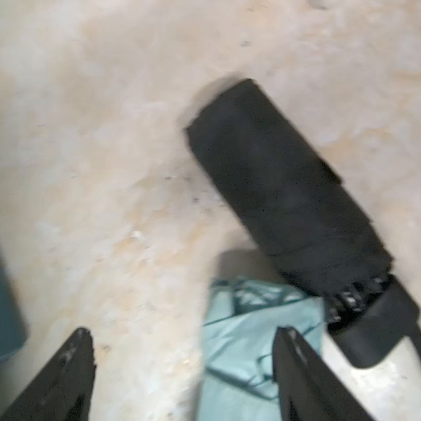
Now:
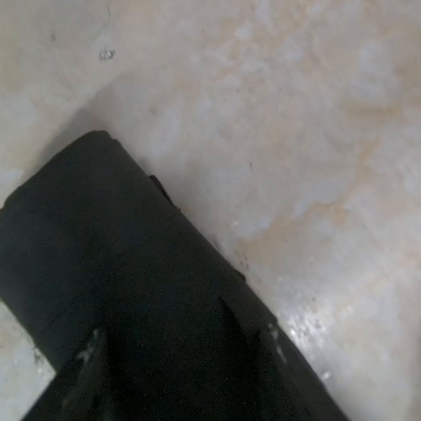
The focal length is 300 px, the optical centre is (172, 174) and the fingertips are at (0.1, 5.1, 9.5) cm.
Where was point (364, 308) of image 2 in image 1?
[398, 192]
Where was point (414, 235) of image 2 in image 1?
out of view
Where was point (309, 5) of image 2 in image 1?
[369, 16]
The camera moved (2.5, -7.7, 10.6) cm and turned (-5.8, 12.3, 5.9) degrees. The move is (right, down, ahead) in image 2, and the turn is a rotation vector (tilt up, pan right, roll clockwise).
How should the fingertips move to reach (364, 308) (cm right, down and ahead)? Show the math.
Same point in image 1: (398, 192)
Lens distortion: small
Corrected for the turn = (398, 192) rotated by (5.8, -12.3, -5.9) degrees = (310, 144)
Shift in y = 144 - 308 = -164 px
Pixels from centre = 144 - 174 = -30 px
Depth = (focal length * move down - pixels from centre * move ahead) / shift = (300 * (-7.7) - (-30) * 10.6) / (-164) = (-2310 - (-318)) / (-164) = -1992 / (-164) = 12.1 cm
Right of the camera: about 7.7 cm
Down from the camera: about 5.1 cm
From the fingertips = (right, down, depth) - fingertips = (7.7, 5.1, 12.1) - (0.1, 5.1, 9.5) = (7.6, 0.0, 2.6) cm
Would the fingertips close on that exact spot? no
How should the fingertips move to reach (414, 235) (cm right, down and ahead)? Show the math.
Same point in image 1: out of view, so can't triangulate
Depth by eye: about 12.8 cm
Right of the camera = (x - centre x) * depth / focal length = (414 - 172) * 12.8 / 300 = 10.3 cm
Down from the camera = (y - centre y) * depth / focal length = (235 - 174) * 12.8 / 300 = 2.6 cm
From the fingertips = (right, down, depth) - fingertips = (10.3, 2.6, 12.8) - (0.1, 5.1, 9.5) = (10.2, -2.5, 3.3) cm
Would the fingertips close on that exact spot? no
